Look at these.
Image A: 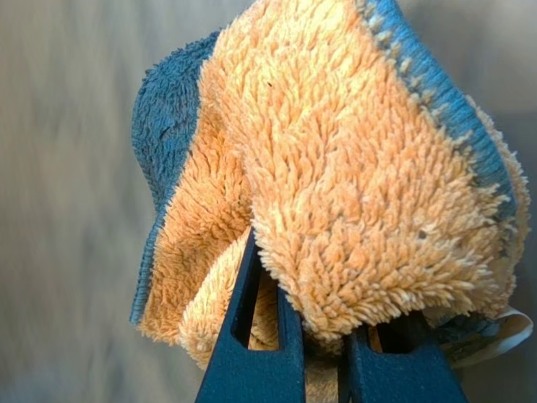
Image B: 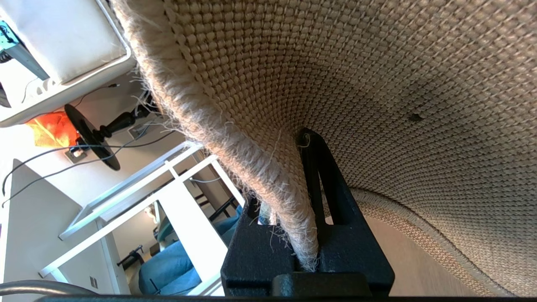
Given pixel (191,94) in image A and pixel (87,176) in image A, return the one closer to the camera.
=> pixel (191,94) in image A
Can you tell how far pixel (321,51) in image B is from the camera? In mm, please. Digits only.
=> 124
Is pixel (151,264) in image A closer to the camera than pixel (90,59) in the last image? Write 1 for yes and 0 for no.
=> 1
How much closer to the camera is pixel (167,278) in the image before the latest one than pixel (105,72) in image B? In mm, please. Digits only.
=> 931
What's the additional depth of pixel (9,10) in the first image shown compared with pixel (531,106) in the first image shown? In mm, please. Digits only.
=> 88
